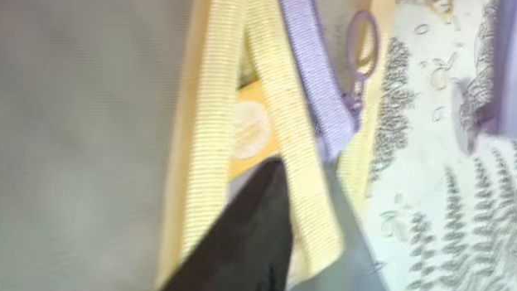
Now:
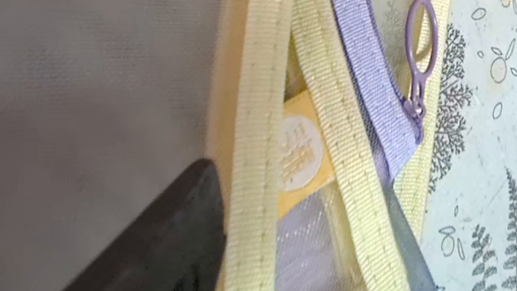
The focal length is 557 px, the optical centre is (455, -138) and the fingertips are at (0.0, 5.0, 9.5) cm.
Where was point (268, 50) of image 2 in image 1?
[225, 47]
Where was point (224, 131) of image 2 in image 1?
[188, 109]
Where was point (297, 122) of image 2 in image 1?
[249, 105]
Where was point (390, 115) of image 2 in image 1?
[331, 106]
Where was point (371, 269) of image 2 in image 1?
[308, 227]
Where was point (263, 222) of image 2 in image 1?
[217, 179]
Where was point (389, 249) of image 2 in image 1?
[325, 212]
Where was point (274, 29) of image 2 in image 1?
[231, 32]
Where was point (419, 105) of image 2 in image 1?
[359, 101]
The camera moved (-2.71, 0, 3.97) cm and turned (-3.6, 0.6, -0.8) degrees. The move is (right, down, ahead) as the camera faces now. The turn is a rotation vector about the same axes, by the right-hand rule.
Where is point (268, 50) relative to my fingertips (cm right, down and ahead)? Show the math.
Match in image 1: (225, 47)
Lens distortion: small
Without the rotation = (225, 47) rotated by (3.6, -0.6, 0.8) degrees = (220, 6)
Parallax in x = 220 - 268 = -48 px
Pixels from centre = 220 - 455 = -235 px
Depth = (focal length × move right - pixels from centre × move ahead) / parallax = (557 × (-2.71) - (-235) × 3.97) / (-48) = (-1509.47 - (-932.95)) / (-48) = -576.52 / (-48) = 12.0 cm
Right of the camera ≈ -4.0 cm
Down from the camera ≈ 3.8 cm
From the fingertips = (right, down, depth) - fingertips = (-4.0, 3.8, 12.0) - (0.0, 5.0, 9.5) = (-4.0, -1.2, 2.5) cm
If I closed now, would that point be between the fingertips? no
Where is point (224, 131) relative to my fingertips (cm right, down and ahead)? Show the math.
Match in image 1: (188, 109)
Lens distortion: small
Without the rotation = (188, 109) rotated by (3.6, -0.6, 0.8) degrees = (184, 66)
Parallax in y = 66 - 131 = -65 px
Pixels from centre = 66 - (-138) = 204 px
Depth = (focal length × move down - pixels from centre × move ahead) / parallax = (557 × 0 - 204 × 3.97) / (-65) = (0 - 809.88) / (-65) = -809.88 / (-65) = 12.5 cm
Right of the camera ≈ -5.2 cm
Down from the camera ≈ 5.6 cm
From the fingertips = (right, down, depth) - fingertips = (-5.2, 5.6, 12.5) - (0.0, 5.0, 9.5) = (-5.2, 0.6, 3.0) cm
If I closed now, would that point be between the fingertips? no
